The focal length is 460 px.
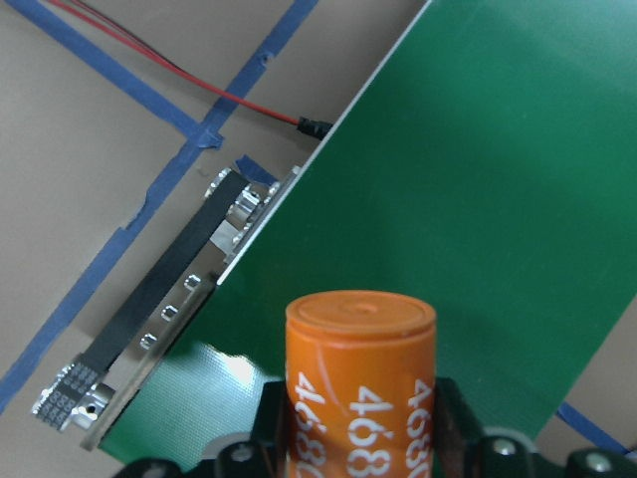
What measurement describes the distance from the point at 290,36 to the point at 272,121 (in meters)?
0.046

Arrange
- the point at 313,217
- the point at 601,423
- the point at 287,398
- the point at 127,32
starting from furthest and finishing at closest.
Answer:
the point at 601,423 > the point at 127,32 > the point at 313,217 > the point at 287,398

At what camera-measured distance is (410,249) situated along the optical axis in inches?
7.31

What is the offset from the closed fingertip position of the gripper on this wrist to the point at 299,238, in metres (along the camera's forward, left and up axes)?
(0.019, 0.021, 0.058)

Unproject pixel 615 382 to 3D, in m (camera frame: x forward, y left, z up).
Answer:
(0.285, -0.182, -0.088)

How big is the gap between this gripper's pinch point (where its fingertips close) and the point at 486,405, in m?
0.066

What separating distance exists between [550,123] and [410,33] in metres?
0.070

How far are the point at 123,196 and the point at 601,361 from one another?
0.294m

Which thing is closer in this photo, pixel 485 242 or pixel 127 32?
pixel 485 242

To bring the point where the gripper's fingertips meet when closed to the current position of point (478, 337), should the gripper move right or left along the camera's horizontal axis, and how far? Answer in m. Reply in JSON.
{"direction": "right", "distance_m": 0.053}

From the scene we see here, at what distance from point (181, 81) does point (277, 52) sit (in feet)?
0.171

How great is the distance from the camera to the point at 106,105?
0.763 feet

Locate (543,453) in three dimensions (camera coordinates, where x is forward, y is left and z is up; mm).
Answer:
(280, -135, -129)

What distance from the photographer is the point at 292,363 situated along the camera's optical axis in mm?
142

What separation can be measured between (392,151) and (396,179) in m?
0.011

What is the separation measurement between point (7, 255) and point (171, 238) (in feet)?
0.261

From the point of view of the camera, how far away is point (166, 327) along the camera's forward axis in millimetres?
176

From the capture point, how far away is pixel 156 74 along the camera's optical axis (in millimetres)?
235

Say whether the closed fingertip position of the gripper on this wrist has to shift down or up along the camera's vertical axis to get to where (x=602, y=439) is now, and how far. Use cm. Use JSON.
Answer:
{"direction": "down", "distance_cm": 6.6}

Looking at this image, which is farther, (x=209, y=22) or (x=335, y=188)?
(x=209, y=22)

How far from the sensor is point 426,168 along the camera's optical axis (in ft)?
0.608

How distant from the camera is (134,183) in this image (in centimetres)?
23.6

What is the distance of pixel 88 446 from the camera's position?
0.569 ft

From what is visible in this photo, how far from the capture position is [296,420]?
14.1cm

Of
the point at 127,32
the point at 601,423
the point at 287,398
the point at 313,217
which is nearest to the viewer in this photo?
the point at 287,398

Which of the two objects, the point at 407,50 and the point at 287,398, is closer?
the point at 287,398

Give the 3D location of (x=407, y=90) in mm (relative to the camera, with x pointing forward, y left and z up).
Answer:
(183, -34, 60)
